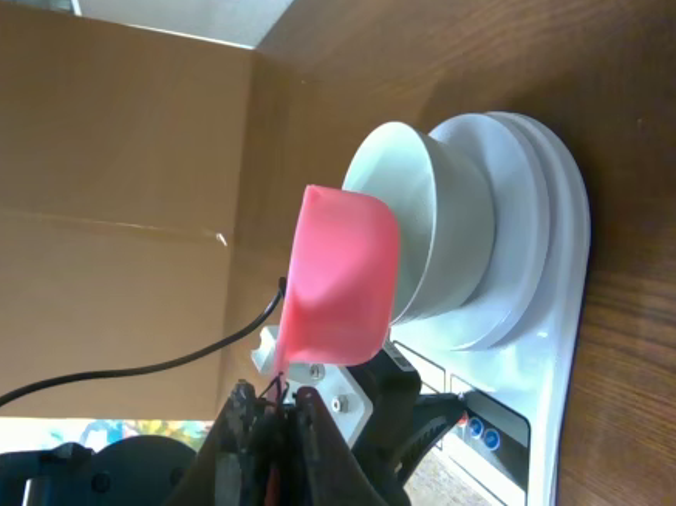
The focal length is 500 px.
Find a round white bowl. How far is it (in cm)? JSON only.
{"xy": [407, 170], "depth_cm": 27.4}
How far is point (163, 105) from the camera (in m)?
1.051
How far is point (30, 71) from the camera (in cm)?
98.0
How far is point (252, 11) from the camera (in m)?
0.905
